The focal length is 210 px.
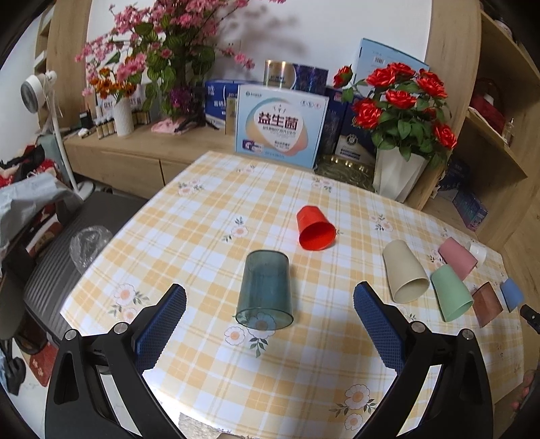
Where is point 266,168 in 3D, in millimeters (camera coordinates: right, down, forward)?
(-6, -156, 565)

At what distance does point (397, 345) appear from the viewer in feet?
0.20

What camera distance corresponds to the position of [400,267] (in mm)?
293

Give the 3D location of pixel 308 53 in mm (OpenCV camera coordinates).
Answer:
(159, -683, 613)

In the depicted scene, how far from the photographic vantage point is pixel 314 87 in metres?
0.57

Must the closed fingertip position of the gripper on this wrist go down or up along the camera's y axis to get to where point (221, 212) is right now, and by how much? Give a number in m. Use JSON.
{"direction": "up", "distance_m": 0.058}

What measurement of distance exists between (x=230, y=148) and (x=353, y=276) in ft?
1.98

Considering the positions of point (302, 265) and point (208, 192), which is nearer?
point (302, 265)

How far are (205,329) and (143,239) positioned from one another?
0.21 metres

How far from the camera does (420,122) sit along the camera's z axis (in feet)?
1.13

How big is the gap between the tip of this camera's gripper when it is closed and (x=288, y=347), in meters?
0.17

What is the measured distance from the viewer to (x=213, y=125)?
0.85 meters

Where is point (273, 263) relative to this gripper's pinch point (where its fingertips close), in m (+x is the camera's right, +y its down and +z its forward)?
(0.006, 0.016, 0.135)

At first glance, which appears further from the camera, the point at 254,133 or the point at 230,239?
the point at 254,133

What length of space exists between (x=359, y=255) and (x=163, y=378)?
1.263 ft

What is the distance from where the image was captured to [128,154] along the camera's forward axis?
69.6 centimetres

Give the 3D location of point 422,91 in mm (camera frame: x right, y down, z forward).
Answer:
(336, -291, 290)

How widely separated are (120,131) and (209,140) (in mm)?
536

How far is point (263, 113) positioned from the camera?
22.58 inches

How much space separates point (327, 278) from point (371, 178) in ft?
1.67

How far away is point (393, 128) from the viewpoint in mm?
388

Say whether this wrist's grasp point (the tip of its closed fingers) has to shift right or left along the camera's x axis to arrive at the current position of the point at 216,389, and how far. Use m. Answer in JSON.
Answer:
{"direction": "left", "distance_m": 0.063}

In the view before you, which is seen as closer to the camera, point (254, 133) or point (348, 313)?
point (348, 313)

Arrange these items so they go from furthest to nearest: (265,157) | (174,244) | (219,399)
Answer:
1. (265,157)
2. (174,244)
3. (219,399)

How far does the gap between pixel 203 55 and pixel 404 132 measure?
0.79m

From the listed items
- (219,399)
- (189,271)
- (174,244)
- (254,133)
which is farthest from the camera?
(254,133)

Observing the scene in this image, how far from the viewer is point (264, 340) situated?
0.24 meters
